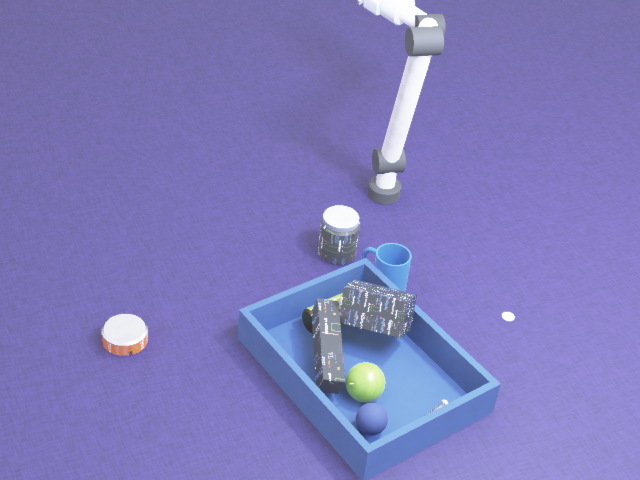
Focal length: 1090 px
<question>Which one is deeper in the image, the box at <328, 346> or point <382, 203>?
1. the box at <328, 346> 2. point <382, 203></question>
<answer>2</answer>
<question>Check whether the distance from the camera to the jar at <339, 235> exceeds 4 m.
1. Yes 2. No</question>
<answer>2</answer>
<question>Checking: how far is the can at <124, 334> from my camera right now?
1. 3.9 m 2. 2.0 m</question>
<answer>2</answer>
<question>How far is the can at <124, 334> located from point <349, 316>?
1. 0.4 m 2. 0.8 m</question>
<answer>1</answer>
